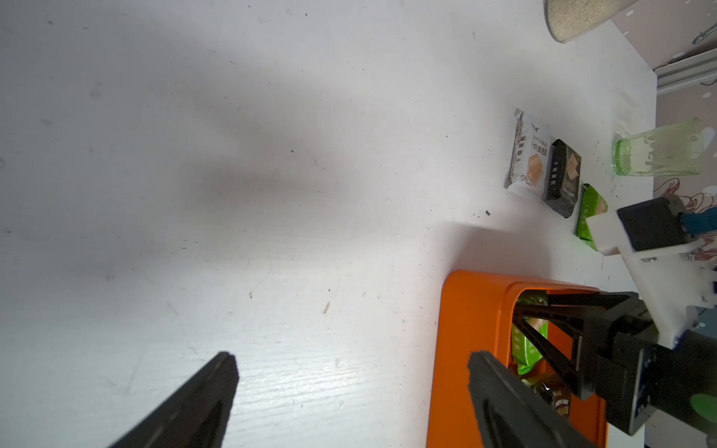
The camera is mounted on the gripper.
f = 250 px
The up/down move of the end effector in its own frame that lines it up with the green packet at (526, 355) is 0.124 metres down.
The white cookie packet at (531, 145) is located 0.286 metres from the end effector's fingertips.
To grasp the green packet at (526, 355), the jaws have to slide right.
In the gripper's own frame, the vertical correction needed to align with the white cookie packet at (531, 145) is 0.033 metres up.
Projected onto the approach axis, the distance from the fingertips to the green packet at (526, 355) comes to 0.093 metres.
